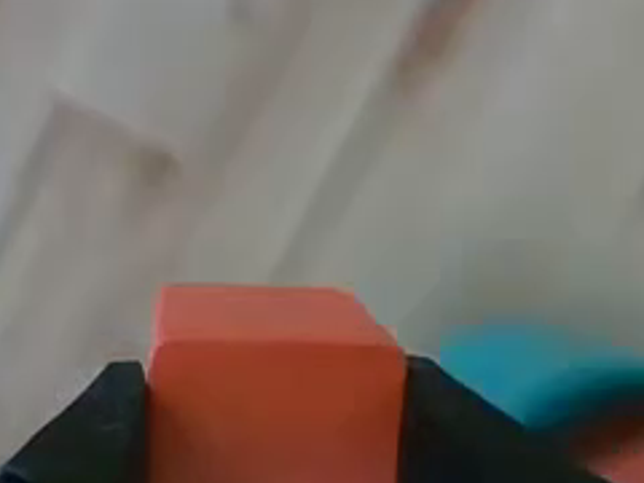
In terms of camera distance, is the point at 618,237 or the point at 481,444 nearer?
the point at 481,444

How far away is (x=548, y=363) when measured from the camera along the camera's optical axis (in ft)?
1.050

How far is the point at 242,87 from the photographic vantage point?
0.918 feet

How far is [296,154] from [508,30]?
0.080m

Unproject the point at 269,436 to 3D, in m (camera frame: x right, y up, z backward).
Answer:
(-0.006, -0.022, -0.099)

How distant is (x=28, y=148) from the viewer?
0.876ft

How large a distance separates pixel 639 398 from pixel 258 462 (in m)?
0.268

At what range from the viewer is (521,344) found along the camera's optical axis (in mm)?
324

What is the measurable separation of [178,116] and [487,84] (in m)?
0.103

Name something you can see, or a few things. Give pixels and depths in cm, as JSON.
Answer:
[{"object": "orange block", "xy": [264, 433], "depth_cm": 9.9}]

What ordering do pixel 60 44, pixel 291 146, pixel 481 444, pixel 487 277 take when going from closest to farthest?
1. pixel 481 444
2. pixel 60 44
3. pixel 291 146
4. pixel 487 277

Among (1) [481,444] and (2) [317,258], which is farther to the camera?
(2) [317,258]

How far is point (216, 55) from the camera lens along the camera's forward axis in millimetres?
275

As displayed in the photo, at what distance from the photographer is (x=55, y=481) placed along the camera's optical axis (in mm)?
70

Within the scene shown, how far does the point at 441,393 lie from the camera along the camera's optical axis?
97mm

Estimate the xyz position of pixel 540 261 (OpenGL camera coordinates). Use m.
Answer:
(0.075, -0.007, -0.323)

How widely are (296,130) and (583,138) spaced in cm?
10.0

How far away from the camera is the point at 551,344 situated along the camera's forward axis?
1.081ft
